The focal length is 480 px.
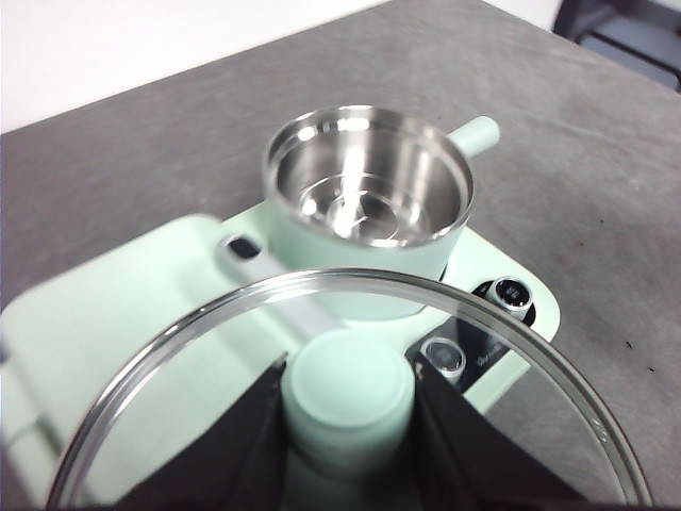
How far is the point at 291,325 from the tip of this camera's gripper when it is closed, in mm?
77

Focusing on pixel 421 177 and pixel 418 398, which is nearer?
pixel 418 398

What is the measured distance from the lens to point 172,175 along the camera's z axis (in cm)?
53.3

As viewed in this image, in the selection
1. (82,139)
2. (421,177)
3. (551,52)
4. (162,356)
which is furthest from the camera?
(551,52)

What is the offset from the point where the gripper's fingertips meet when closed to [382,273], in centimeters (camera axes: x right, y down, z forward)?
(1.2, -2.3, 6.8)

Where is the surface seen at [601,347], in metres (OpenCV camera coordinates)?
(0.231, 0.084, 0.443)

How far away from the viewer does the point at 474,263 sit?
417 millimetres

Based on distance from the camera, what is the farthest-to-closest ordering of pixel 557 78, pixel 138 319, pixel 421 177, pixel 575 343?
pixel 557 78 → pixel 575 343 → pixel 421 177 → pixel 138 319

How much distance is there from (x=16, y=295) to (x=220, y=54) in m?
0.444

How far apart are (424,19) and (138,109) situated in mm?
515

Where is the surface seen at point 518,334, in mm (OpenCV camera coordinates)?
(59, 28, 169)

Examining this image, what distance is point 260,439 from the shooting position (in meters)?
0.084

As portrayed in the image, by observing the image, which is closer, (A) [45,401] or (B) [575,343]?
(A) [45,401]

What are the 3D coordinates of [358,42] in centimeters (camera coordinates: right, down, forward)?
(1.5, -34.1, 77.3)

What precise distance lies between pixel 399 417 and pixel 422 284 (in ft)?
0.296

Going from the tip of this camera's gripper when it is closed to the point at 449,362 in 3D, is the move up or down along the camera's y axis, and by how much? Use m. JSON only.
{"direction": "down", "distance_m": 0.044}

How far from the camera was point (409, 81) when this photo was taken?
712 millimetres

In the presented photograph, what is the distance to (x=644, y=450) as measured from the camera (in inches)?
15.10

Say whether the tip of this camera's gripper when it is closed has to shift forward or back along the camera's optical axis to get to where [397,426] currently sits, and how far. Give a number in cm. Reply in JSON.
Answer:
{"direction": "back", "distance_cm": 2.3}

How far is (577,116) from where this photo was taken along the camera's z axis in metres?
0.693

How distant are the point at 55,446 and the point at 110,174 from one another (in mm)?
328

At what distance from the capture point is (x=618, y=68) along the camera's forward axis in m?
0.802

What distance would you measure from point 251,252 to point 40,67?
1.379 feet

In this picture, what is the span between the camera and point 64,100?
584 mm

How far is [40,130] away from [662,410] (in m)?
0.694

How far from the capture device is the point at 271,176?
34.3 cm

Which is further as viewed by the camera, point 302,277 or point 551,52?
point 551,52
